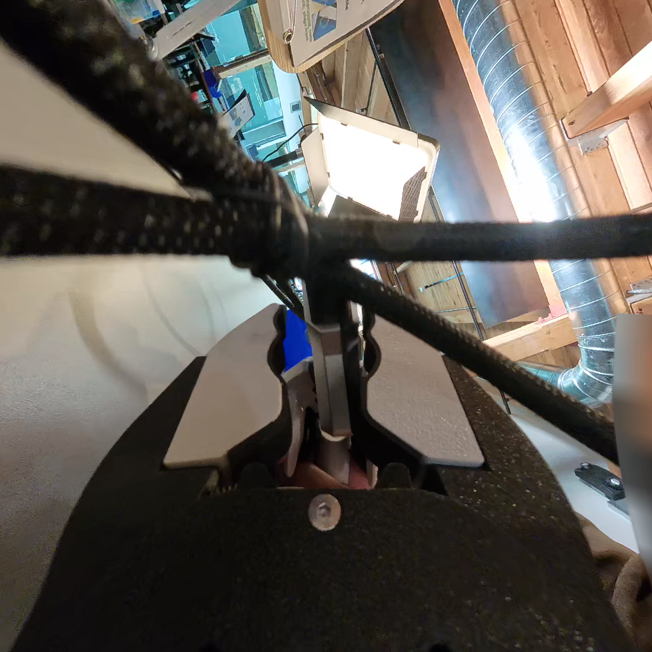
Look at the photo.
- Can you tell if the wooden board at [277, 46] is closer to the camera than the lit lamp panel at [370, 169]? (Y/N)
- Y
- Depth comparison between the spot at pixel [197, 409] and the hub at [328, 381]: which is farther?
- The hub at [328, 381]
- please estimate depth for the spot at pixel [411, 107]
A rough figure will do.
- 2.19 m
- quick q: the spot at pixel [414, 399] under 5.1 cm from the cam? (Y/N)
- N
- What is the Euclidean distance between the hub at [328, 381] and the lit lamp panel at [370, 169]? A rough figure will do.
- 0.63 m
